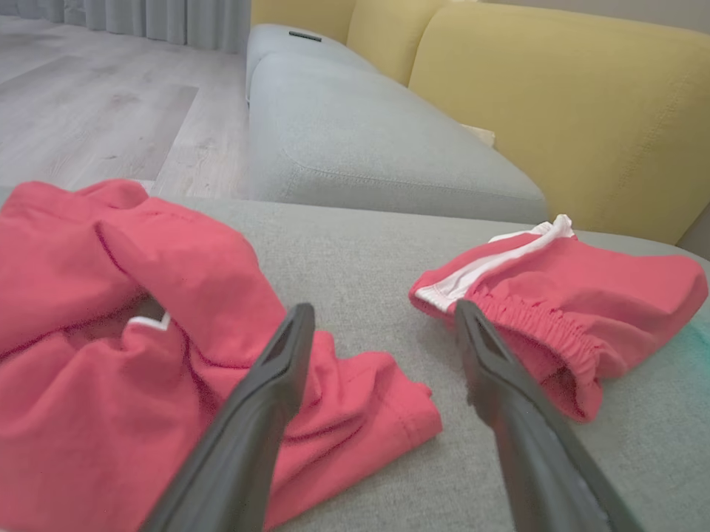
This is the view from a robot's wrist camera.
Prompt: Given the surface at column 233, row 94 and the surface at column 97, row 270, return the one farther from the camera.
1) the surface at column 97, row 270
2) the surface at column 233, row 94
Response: 2) the surface at column 233, row 94

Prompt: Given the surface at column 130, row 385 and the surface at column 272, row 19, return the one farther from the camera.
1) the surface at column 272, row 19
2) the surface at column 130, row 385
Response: 1) the surface at column 272, row 19

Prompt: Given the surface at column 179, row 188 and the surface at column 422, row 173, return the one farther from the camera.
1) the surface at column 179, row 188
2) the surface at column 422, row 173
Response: 1) the surface at column 179, row 188

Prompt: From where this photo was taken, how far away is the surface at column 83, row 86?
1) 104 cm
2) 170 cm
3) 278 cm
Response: 2) 170 cm

